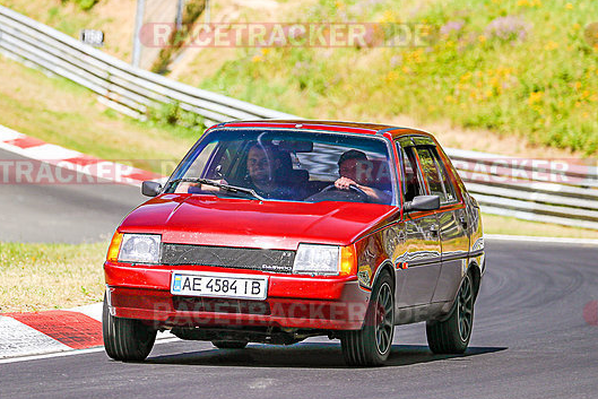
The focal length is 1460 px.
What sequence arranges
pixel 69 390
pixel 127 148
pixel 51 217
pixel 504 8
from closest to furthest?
pixel 69 390 → pixel 51 217 → pixel 127 148 → pixel 504 8

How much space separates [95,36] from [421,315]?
23.1 metres

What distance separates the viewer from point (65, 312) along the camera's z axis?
11.3 meters

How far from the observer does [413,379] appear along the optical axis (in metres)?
8.97

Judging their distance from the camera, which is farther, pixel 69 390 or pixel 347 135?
pixel 347 135

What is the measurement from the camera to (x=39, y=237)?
18340 millimetres

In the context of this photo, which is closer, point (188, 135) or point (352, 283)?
point (352, 283)

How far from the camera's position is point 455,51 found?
3611 centimetres

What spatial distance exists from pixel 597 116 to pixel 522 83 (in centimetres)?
239

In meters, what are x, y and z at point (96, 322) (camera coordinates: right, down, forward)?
(-1.53, 0.93, 11.05)

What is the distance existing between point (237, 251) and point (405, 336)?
11.5 ft

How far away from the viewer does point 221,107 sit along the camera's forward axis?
3083 cm

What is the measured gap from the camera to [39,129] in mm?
29411

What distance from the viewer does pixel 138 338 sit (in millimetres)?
9310

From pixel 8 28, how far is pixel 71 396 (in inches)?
1104

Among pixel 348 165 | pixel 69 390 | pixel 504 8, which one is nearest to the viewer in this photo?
pixel 69 390

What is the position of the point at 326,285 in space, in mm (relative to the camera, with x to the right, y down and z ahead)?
(162, 513, 8714)

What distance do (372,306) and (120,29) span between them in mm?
29943

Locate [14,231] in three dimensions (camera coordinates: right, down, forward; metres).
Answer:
(-3.67, 0.41, 18.76)

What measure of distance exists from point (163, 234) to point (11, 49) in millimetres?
26946

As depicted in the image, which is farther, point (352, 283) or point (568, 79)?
point (568, 79)

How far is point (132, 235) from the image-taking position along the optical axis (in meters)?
9.03

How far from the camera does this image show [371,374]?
906 centimetres
